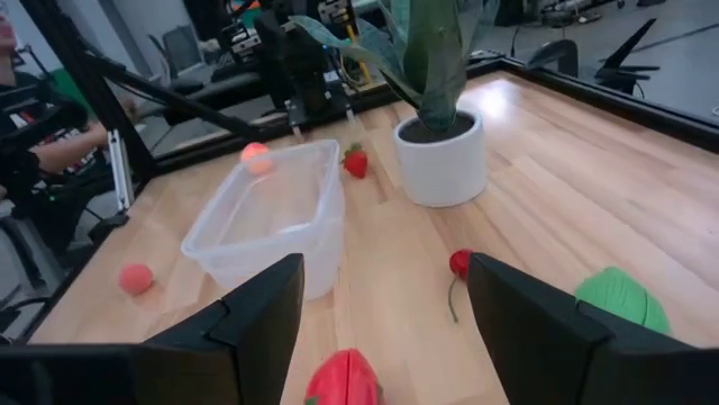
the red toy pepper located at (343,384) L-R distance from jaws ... Left 0.8 inches
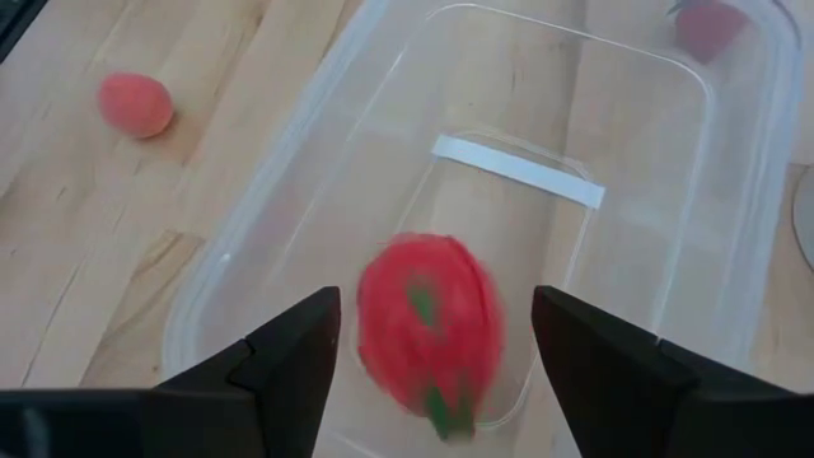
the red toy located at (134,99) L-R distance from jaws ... Left 5.8 inches
